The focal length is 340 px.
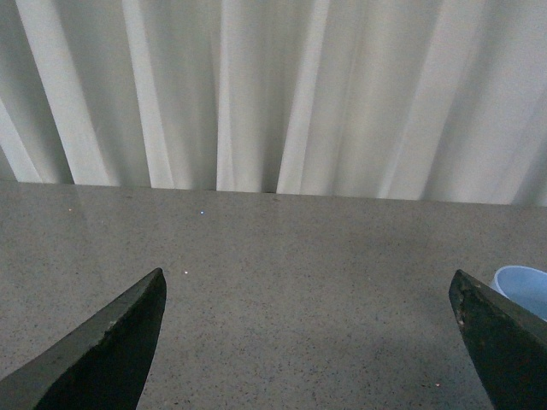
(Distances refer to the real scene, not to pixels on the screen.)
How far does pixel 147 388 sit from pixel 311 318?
0.642ft

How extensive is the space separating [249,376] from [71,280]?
0.920ft

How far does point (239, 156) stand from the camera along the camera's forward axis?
2.077 feet

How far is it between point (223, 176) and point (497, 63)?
49.7 cm

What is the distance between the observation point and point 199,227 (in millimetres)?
575

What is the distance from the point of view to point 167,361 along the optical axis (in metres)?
0.360

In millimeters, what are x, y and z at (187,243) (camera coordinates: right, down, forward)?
(-134, 53, 534)

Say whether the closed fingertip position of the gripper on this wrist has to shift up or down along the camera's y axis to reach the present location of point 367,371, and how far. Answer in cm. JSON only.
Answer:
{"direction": "down", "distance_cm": 15.0}

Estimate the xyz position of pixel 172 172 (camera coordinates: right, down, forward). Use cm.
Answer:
(-19.1, -7.2, 64.6)

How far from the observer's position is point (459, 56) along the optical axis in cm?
52.4

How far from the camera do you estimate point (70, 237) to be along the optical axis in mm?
537

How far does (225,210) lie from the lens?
2.046ft

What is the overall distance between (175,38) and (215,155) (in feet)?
0.711

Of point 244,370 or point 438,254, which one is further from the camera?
point 438,254

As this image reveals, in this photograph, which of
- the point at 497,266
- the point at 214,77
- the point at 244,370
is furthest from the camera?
the point at 214,77

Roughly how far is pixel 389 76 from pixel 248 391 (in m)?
0.507

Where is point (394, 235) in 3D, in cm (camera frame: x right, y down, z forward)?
(20.4, 4.3, 57.3)

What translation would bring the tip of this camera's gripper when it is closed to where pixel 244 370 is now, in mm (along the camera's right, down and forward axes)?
(-39, 147, 254)

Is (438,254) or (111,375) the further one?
(438,254)

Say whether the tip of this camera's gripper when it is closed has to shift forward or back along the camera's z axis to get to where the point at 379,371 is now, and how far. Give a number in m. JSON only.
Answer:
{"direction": "forward", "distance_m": 0.257}

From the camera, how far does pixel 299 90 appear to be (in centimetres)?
55.4

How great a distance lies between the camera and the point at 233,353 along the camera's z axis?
1.224 feet

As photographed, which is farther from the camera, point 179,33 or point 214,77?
point 214,77

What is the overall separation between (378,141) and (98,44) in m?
0.504

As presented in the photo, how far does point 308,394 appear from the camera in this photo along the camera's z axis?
0.336m

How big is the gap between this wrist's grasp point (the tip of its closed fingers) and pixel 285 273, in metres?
0.389

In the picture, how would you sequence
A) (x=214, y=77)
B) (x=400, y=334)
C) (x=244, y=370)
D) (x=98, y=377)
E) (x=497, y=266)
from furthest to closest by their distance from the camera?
(x=214, y=77) > (x=497, y=266) > (x=400, y=334) > (x=244, y=370) > (x=98, y=377)
